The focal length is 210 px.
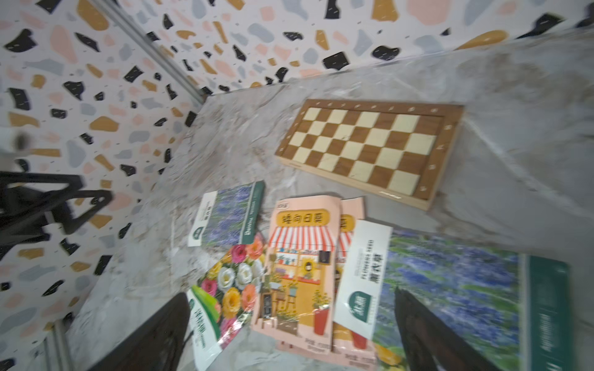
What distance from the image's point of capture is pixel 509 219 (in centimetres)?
20.2

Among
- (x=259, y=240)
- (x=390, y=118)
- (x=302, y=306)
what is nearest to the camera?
(x=302, y=306)

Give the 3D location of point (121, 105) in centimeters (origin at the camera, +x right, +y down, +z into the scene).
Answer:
(-49.6, -21.1, 60.1)

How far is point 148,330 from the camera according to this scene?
0.071 m

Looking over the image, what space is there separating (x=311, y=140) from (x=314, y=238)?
5.72 inches

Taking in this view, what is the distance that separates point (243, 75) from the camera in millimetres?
592

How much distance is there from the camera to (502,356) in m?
0.165

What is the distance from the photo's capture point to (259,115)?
500mm

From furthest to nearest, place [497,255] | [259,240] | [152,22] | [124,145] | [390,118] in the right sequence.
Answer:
[124,145]
[152,22]
[259,240]
[390,118]
[497,255]

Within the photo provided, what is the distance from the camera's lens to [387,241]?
23.7 cm

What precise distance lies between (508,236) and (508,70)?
205 mm

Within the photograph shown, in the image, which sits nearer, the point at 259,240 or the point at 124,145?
the point at 259,240

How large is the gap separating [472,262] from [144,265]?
1.875 ft

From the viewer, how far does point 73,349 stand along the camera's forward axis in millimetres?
456

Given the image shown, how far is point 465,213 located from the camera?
0.723ft

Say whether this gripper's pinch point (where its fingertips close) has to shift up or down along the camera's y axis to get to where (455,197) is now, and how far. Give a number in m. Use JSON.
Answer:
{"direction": "up", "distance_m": 0.036}

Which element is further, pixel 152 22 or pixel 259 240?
pixel 152 22

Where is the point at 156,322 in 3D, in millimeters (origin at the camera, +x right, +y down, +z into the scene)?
(-49, 46, 74)

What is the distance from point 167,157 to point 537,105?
2.796ft

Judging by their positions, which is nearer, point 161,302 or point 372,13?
point 372,13

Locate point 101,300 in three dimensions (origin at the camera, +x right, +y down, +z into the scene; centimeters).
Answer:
(-45.1, 25.4, 48.7)

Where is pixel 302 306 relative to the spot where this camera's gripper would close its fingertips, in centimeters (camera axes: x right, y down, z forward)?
(1.1, 8.8, 15.7)

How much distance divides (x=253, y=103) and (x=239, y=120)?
0.053 metres

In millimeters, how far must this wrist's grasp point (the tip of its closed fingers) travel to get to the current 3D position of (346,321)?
166

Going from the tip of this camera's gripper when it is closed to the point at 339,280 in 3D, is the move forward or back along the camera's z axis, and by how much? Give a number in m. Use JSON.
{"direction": "forward", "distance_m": 0.154}

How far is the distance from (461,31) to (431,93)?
0.111 metres

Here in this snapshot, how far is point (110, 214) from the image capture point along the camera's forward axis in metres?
0.610
